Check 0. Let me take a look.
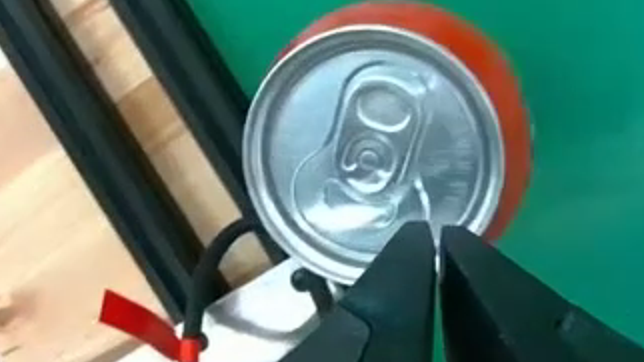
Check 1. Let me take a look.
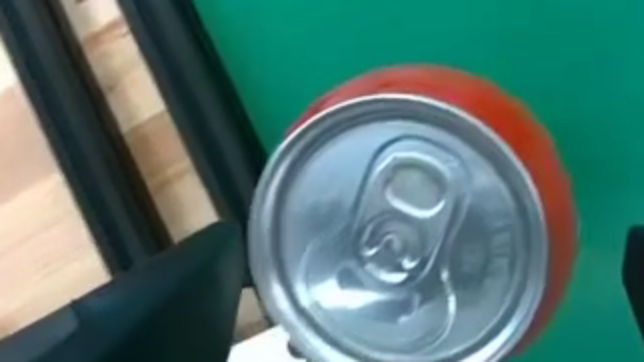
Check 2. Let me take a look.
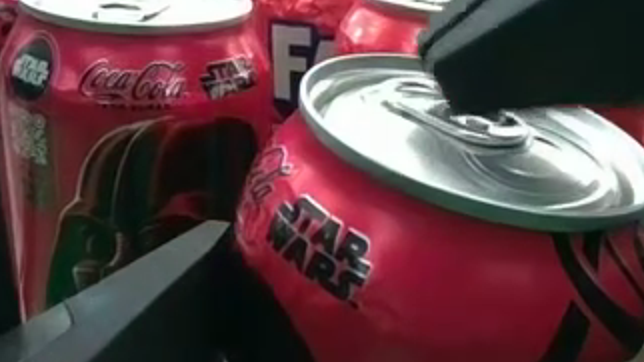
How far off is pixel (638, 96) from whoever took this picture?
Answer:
3.3 inches.
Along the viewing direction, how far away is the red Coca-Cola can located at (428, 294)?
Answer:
3.0 inches.
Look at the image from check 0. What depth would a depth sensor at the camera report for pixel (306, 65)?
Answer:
5.0 inches.
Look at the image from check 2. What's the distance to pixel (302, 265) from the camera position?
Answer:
3.3 inches.
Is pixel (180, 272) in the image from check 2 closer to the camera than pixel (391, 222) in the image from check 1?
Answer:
Yep.
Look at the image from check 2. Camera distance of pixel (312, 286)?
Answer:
3.2 inches.
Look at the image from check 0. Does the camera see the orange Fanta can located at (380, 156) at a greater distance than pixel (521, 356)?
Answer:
Yep.
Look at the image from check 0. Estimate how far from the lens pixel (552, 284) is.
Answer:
10.0 inches.
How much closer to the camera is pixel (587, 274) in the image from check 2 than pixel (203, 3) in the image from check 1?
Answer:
7.1 inches.
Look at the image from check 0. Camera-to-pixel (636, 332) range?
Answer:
9.7 inches.
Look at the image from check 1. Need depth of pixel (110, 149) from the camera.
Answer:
10.6 inches.
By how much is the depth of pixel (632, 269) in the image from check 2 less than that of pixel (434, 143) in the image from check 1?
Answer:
1.0 inches.
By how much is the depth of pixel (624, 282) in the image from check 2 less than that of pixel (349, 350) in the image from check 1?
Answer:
1.4 inches.
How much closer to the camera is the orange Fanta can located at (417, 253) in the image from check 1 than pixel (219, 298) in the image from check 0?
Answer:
6.6 inches.
